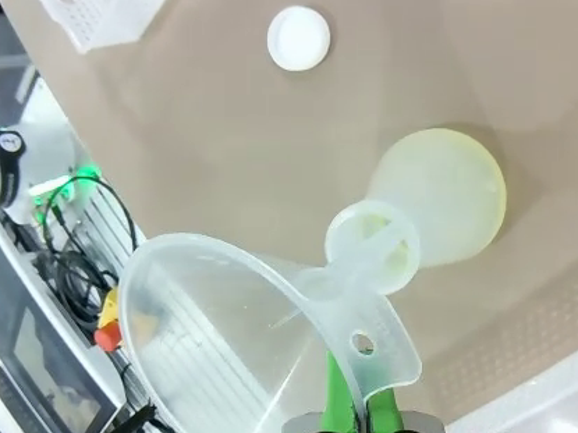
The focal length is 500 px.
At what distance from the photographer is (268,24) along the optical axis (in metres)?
0.423

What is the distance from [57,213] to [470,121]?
26.69 inches

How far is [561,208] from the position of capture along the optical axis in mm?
338

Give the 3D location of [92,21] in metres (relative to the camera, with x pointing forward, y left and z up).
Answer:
(0.469, 0.203, 0.201)

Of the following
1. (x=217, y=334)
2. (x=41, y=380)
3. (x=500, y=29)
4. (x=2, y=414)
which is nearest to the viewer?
(x=217, y=334)

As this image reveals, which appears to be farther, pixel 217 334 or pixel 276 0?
pixel 276 0

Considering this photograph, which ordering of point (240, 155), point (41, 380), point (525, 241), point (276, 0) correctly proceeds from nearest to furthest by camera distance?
point (525, 241) < point (276, 0) < point (240, 155) < point (41, 380)

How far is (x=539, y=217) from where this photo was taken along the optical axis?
349mm

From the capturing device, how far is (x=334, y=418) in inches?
4.47

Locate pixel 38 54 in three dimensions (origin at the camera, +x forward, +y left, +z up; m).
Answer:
(0.595, 0.335, 0.217)

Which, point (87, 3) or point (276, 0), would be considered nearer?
point (276, 0)

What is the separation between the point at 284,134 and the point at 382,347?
328mm

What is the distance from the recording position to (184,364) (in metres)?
0.177

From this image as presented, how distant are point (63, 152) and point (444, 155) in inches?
24.83

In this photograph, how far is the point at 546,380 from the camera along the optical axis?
1.146 feet

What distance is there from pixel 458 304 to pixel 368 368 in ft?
0.981

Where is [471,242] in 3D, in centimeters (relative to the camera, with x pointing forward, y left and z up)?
(36.3, -13.7, -1.9)

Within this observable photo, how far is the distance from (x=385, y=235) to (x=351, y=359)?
12.4 centimetres

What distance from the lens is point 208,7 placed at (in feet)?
1.470

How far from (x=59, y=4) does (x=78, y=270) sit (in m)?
0.507

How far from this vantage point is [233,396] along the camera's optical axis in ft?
0.585

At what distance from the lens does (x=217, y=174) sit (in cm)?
48.7

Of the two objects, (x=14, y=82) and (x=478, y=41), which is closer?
(x=478, y=41)
